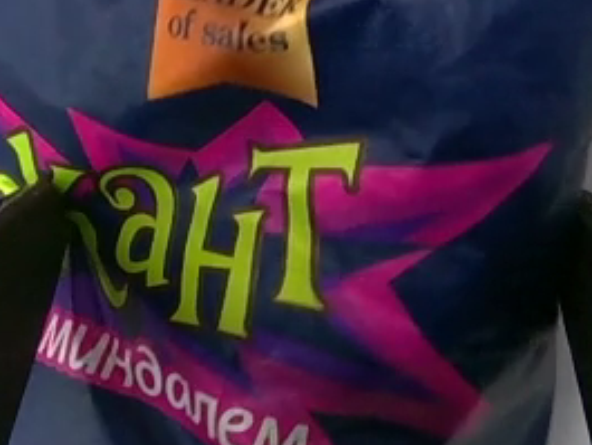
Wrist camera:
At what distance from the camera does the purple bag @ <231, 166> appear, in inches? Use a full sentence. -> In this image, the depth of the purple bag @ <231, 166> is roughly 4.7 in.
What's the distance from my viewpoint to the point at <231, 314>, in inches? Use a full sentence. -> In camera coordinates, the point at <231, 314> has a depth of 4.9 in.
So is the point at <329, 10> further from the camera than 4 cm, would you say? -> Yes.
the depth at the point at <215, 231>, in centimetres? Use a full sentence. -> The estimated depth of the point at <215, 231> from the camera is 12.2 cm.
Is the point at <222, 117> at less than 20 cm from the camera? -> Yes.
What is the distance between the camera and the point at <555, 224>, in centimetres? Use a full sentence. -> From the lens, the point at <555, 224> is about 11.9 cm away.
